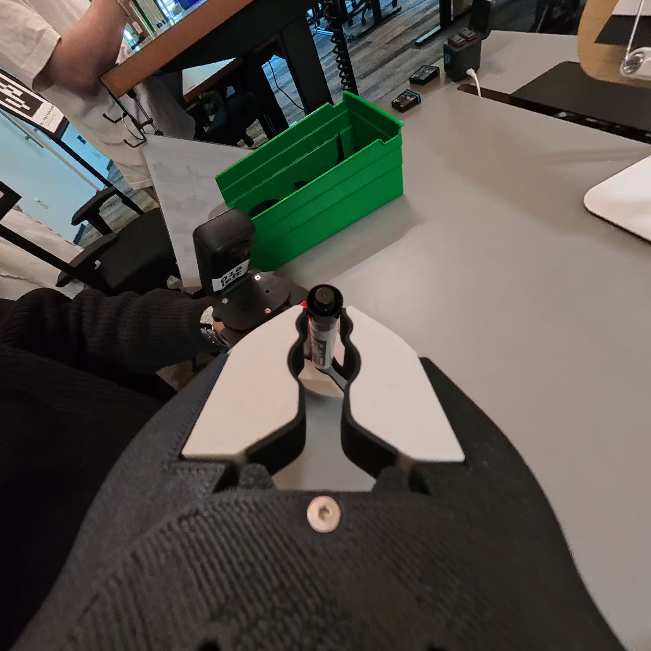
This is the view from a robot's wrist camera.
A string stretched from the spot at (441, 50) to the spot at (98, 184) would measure 482.3 cm.
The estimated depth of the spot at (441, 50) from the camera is 224.1 cm.
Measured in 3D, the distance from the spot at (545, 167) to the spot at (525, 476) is 45.2 cm.
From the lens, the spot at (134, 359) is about 37.1 cm away.
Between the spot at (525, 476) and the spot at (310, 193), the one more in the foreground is the spot at (525, 476).
